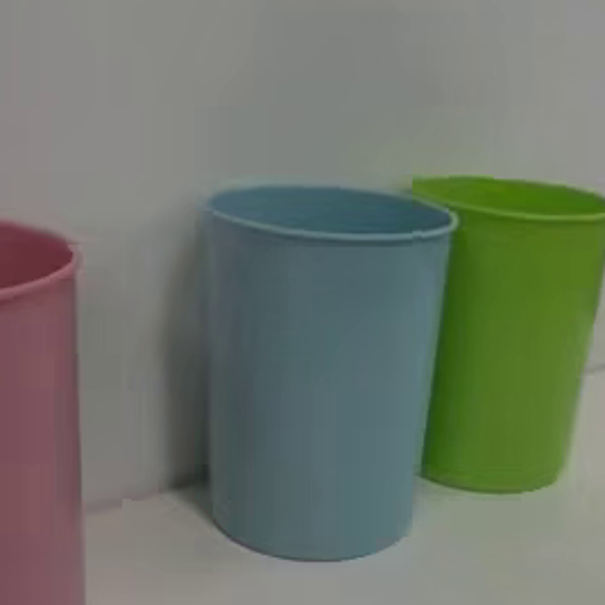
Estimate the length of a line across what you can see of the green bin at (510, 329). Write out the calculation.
Real size ≈ 25.8 cm
Opposite edges: (515, 180), (515, 492)
Size in pixels = 492 - 180 = 312 px
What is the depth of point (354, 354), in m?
0.54
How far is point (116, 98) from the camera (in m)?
0.54
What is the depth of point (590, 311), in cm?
68.1
